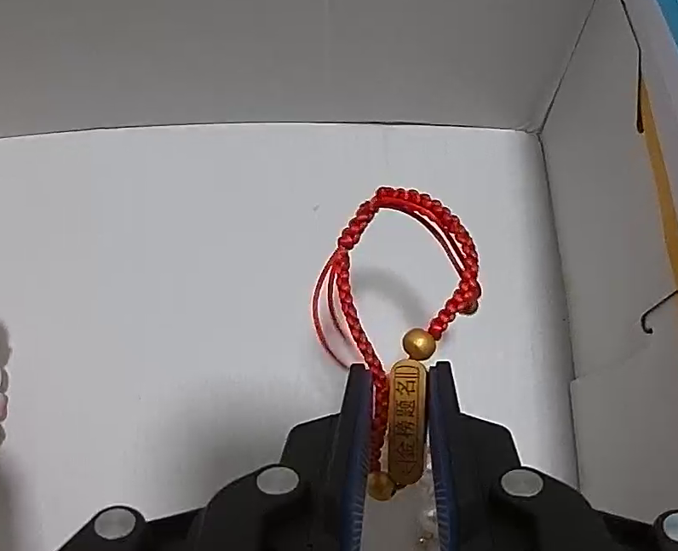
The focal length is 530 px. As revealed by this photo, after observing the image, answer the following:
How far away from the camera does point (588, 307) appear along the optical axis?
0.164 m

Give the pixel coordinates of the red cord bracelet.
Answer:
(383,243)

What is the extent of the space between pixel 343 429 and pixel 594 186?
124 millimetres

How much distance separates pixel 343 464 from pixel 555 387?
0.124 meters

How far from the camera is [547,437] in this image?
17.0 centimetres

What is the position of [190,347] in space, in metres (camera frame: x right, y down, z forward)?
(-0.056, 0.027, 0.190)

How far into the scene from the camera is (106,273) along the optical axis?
0.666ft

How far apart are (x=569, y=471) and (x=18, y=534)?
0.215m

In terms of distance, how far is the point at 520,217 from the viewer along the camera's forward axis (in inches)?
7.99

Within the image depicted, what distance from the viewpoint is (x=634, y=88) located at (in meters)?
0.124

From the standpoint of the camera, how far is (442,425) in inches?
3.66

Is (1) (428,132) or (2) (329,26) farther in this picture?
(1) (428,132)

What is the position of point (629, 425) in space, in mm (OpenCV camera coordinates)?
(82, 44, 130)

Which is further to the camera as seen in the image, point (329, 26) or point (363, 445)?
point (329, 26)

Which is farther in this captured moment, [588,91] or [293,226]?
[293,226]

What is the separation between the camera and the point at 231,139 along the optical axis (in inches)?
8.82

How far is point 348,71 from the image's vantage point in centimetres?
19.5

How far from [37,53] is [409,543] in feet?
0.781
